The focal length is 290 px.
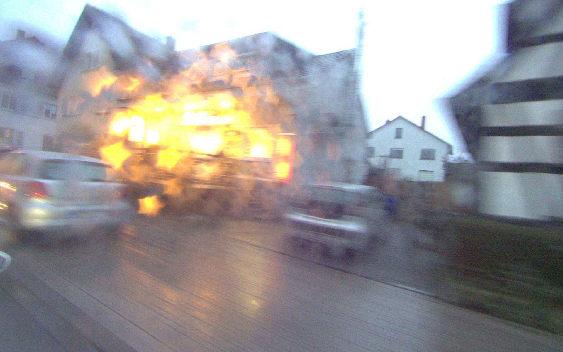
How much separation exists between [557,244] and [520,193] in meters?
2.35

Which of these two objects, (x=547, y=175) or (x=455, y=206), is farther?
(x=455, y=206)

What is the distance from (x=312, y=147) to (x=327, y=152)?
1341 mm

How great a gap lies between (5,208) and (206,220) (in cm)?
451

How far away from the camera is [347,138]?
13129 mm

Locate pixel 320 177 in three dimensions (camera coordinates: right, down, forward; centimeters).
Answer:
(152, -25, 1169)

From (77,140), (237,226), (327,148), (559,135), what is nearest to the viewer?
(559,135)

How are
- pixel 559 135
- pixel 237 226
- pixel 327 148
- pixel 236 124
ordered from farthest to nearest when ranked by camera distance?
1. pixel 327 148
2. pixel 236 124
3. pixel 237 226
4. pixel 559 135

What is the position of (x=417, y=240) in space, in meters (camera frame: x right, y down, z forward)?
(3.19, 1.28, 6.83)

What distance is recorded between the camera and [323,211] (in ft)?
19.2

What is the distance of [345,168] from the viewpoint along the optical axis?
552 inches

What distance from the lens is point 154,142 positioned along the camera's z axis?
14.7m

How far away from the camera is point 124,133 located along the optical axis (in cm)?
1586

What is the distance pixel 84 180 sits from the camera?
4747 millimetres

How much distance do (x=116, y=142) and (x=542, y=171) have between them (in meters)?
17.7

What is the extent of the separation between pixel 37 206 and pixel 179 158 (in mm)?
3875

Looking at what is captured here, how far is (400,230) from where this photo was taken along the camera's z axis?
974 cm

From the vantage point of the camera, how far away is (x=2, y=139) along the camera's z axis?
2886 cm

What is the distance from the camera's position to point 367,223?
566 centimetres

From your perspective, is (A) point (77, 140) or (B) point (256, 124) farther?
(A) point (77, 140)

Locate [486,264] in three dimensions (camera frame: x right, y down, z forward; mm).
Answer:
(2682, 1023, 3805)

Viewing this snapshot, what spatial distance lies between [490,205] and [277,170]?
241 inches
